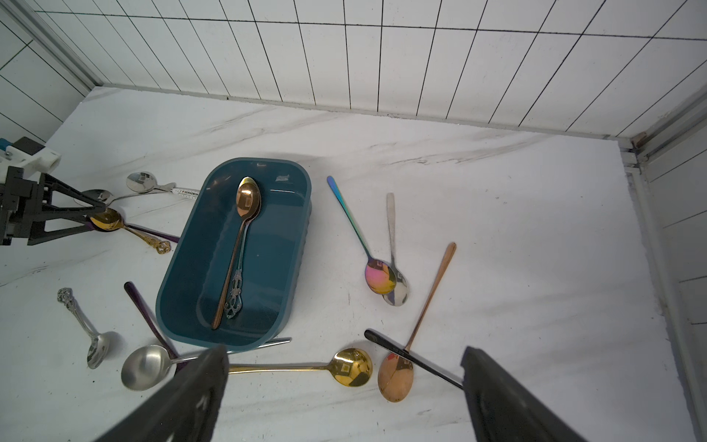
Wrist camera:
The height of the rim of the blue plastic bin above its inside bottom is 62 millimetres.
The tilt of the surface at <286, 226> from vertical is 89 degrees.
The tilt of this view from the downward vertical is 26 degrees.
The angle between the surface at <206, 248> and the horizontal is 79 degrees.
